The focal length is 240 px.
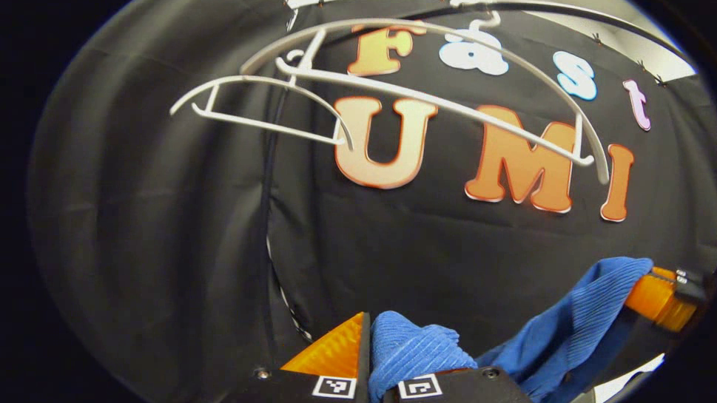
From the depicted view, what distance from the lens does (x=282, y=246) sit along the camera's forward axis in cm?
57.0

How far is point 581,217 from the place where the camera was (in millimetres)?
340

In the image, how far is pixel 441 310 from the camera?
434mm

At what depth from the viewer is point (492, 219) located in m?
0.39

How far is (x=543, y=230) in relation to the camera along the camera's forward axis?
0.36 meters

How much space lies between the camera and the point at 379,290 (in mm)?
487
